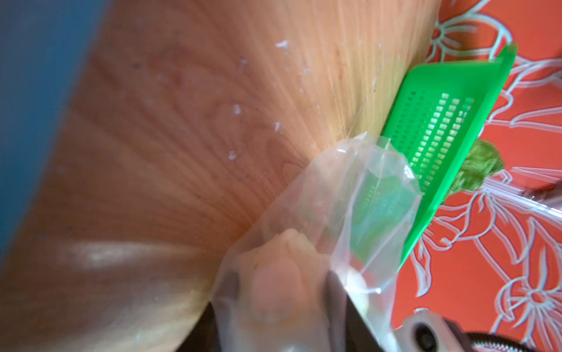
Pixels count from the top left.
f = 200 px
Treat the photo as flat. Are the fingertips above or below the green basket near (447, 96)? Below
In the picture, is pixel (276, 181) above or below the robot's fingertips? Above
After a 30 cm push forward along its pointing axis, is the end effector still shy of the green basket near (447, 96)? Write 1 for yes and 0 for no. 0
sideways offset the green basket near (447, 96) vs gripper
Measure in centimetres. Right: 20.1 cm
